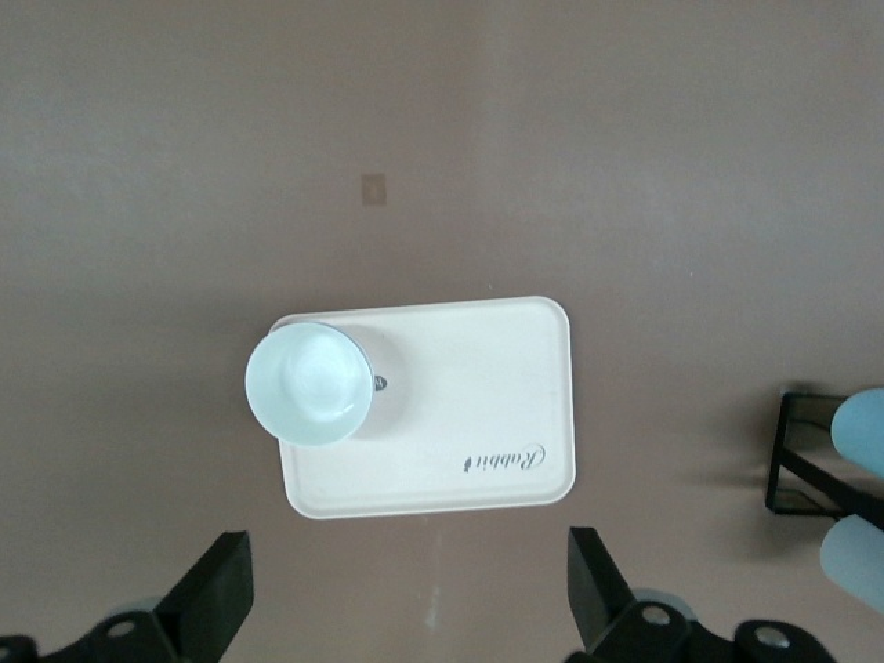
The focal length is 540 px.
> What's the distance from my viewpoint to the pale cup? I need it in millimetres. No need to be exact.
544
> Check whether the width of the pale cup is under 60 millimetres.
No
